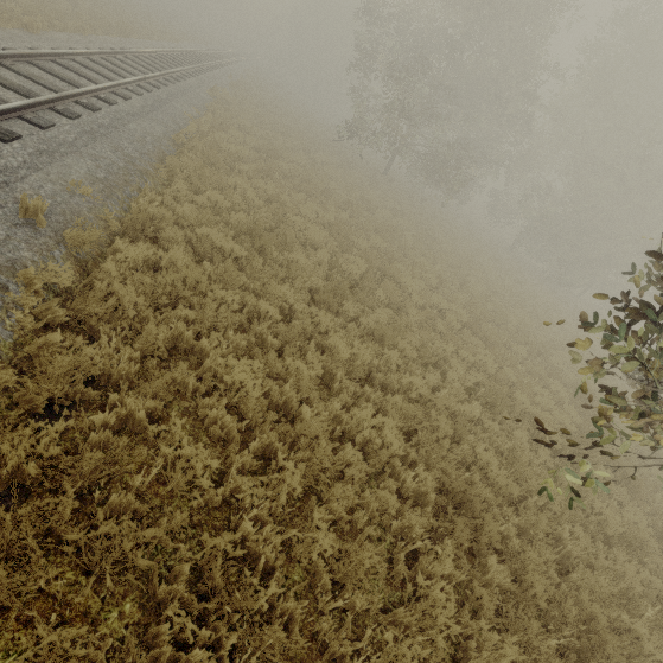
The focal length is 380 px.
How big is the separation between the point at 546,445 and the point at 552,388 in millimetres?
7402

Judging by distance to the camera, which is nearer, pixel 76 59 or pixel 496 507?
pixel 496 507

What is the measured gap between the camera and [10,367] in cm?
396

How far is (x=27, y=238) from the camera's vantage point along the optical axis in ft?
16.2

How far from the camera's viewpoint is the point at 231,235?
868cm

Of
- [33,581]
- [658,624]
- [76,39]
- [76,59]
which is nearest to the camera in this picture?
[33,581]

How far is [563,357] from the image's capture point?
48.0 ft

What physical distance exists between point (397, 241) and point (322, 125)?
26.8 m

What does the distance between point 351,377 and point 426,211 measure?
74.0ft

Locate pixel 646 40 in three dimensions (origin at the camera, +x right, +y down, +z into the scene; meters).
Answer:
(19.30, -17.81, 22.50)

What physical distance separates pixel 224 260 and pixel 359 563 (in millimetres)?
5957

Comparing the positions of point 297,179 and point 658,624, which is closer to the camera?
point 658,624

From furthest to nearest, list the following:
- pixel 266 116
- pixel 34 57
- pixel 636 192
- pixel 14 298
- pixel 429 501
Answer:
pixel 636 192 > pixel 266 116 > pixel 34 57 > pixel 429 501 > pixel 14 298

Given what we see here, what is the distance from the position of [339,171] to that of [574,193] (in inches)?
707

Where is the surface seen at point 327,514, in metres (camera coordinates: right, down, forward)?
(-0.05, 2.25, 4.82)

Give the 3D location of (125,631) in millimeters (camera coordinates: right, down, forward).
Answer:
(-1628, 2356, 3103)

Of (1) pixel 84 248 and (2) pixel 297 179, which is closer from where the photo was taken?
(1) pixel 84 248

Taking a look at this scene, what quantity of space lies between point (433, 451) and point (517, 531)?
1.59m

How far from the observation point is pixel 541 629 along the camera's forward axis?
4.68 meters
